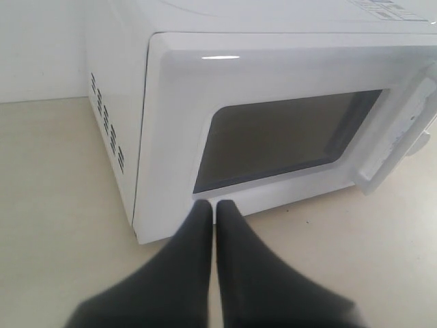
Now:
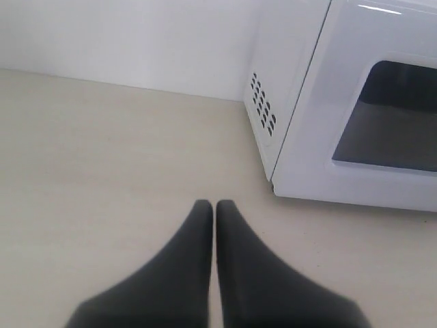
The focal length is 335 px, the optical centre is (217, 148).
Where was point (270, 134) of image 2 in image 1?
[122, 171]
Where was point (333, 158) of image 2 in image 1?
[194, 192]
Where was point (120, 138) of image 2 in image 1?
out of view
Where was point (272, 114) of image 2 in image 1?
[119, 147]
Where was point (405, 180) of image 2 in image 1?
[265, 188]
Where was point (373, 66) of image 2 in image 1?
[213, 115]
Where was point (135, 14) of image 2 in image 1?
out of view
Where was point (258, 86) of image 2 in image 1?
[99, 95]
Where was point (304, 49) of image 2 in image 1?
[132, 89]
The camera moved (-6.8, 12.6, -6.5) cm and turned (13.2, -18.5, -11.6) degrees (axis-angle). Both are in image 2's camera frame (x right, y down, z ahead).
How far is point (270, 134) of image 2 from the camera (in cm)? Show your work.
In image 1: (122, 171)
Lens distortion: small
Without the rotation = (122, 171) rotated by (-13.2, 18.5, 11.6) degrees = (220, 240)
Shift in y = 240 - 134 = 106 px
Pixels from centre = 240 - 148 = 92 px
Depth = (focal length × move down - pixels from centre × move ahead) / shift = (335 × 12.6 - 92 × (-6.5)) / 106 = (4221 - (-598)) / 106 = 4819 / 106 = 45.5 cm
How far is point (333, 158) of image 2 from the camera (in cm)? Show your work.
In image 1: (194, 192)
Lens distortion: small
Without the rotation = (194, 192) rotated by (-13.2, 18.5, 11.6) degrees = (288, 282)
Shift in y = 282 - 158 = 124 px
Pixels from centre = 282 - 148 = 134 px
Depth = (focal length × move down - pixels from centre × move ahead) / shift = (335 × 12.6 - 134 × (-6.5)) / 124 = (4221 - (-871)) / 124 = 5092 / 124 = 41.1 cm
